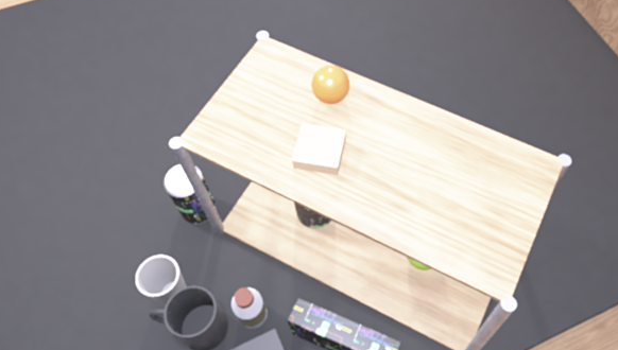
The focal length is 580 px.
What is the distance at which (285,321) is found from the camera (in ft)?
3.33

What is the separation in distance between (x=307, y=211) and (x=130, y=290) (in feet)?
1.14

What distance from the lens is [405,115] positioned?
833 millimetres

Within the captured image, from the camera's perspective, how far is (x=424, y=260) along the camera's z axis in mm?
724

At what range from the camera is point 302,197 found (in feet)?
2.56

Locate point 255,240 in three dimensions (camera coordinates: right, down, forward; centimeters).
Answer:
(-9.8, 12.1, 108.4)

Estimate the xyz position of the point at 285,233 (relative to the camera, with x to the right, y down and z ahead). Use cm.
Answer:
(-4.4, 11.0, 108.6)

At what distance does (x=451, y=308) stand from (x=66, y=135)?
0.85 metres

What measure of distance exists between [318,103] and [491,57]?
597mm

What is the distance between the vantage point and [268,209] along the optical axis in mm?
1113

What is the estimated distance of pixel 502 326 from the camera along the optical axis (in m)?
0.98

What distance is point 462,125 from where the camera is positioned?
81.7cm

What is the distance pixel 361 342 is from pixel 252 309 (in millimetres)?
185

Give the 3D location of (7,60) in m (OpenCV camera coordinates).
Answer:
(-0.675, -0.258, 1.348)

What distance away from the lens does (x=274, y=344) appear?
946 mm

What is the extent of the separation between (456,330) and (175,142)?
21.97 inches

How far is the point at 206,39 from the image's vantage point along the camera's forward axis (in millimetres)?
1344

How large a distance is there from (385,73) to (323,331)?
1.991ft
